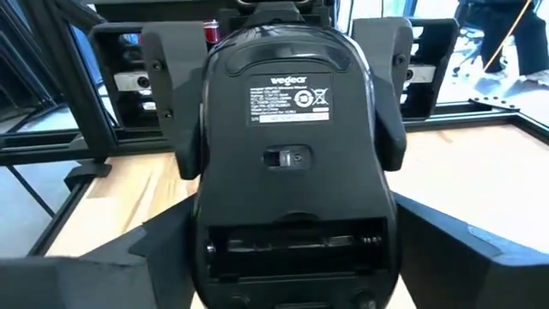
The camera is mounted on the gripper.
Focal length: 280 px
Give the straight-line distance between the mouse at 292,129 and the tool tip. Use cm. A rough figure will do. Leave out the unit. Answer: 4
